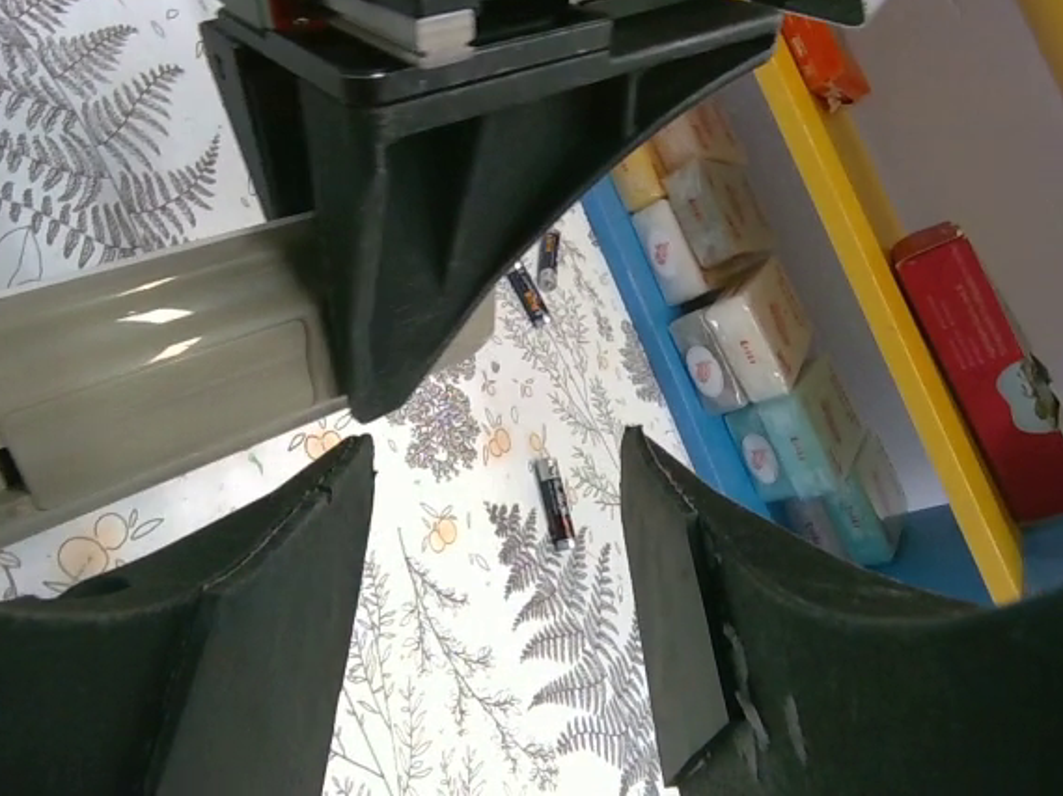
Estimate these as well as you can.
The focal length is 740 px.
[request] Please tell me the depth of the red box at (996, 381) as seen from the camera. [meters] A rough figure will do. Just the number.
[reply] 0.43
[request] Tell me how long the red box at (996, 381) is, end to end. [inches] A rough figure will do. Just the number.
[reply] 7
